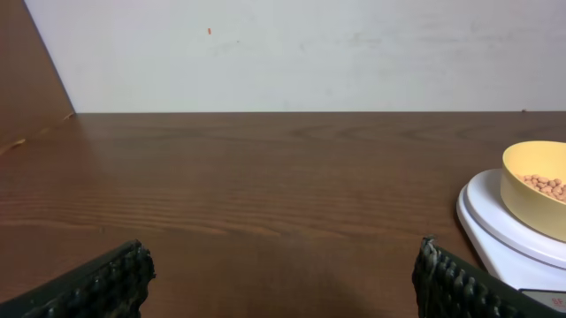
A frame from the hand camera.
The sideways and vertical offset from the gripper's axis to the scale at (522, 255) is 211 mm to the right and 116 mm down.
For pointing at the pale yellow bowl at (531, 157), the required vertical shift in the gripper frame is down.
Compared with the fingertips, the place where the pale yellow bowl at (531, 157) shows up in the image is higher.
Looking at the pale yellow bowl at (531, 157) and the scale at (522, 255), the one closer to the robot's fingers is the scale.
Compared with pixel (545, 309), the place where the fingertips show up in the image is higher.
